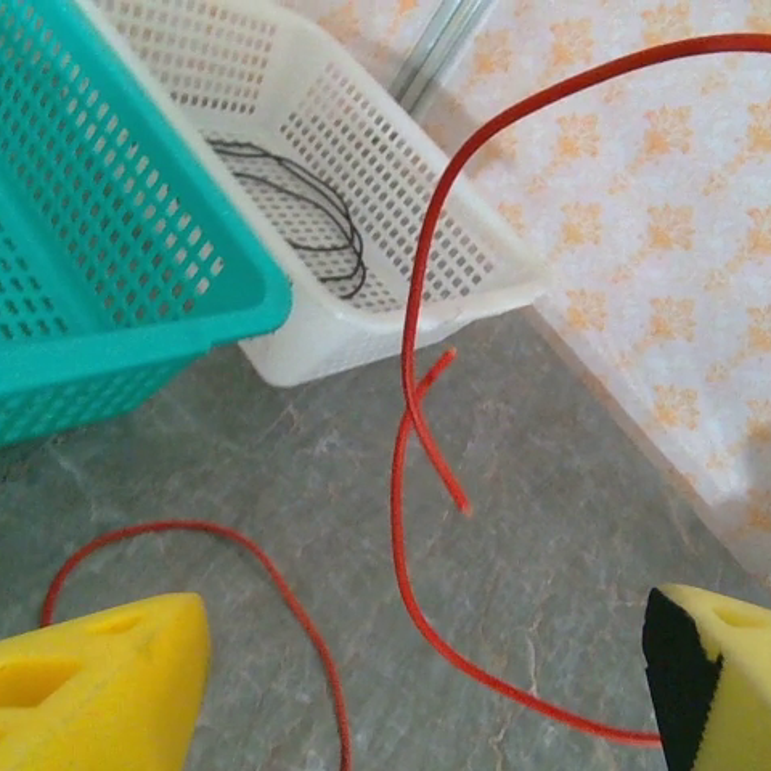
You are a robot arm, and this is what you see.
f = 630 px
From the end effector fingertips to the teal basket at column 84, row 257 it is thirty-three centimetres.
